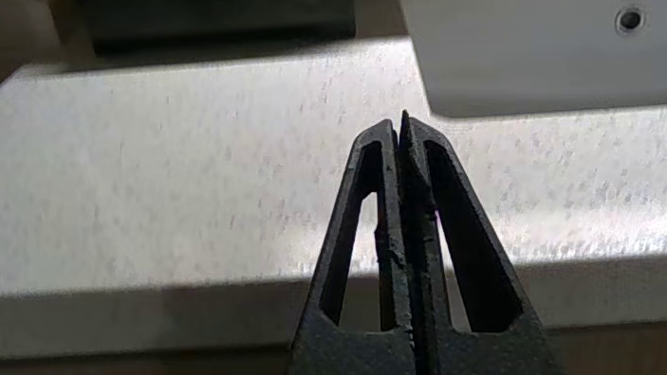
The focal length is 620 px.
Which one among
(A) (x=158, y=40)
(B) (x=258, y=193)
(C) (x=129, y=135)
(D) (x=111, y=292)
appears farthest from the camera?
(A) (x=158, y=40)

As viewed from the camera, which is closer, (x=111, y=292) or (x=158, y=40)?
(x=111, y=292)

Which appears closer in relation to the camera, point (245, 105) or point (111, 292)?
point (111, 292)

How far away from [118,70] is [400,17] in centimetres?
23.9

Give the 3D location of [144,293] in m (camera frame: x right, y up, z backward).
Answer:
(-0.084, -0.047, -0.278)

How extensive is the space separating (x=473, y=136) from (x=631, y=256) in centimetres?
11.8

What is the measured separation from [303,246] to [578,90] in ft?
1.627

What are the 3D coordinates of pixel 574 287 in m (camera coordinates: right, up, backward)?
(0.106, -0.044, -0.270)

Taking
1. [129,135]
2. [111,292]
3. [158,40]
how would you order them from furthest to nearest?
[158,40]
[129,135]
[111,292]

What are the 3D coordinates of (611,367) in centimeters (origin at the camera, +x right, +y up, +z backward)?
(14.2, -9.3, -31.5)

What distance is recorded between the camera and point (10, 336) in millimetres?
293

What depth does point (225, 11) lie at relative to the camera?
0.489 meters

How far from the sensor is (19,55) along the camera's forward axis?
53.8cm

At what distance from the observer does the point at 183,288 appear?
0.905 ft

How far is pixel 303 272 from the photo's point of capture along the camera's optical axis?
27.4cm

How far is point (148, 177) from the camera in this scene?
34.8 cm

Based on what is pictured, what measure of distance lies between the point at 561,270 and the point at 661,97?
0.496 metres

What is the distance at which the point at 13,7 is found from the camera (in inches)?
20.18

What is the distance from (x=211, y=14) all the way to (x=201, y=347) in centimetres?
29.0

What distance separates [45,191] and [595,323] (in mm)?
294

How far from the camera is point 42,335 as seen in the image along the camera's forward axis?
293 millimetres

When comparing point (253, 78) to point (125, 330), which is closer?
point (125, 330)

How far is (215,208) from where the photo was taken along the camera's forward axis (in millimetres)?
317
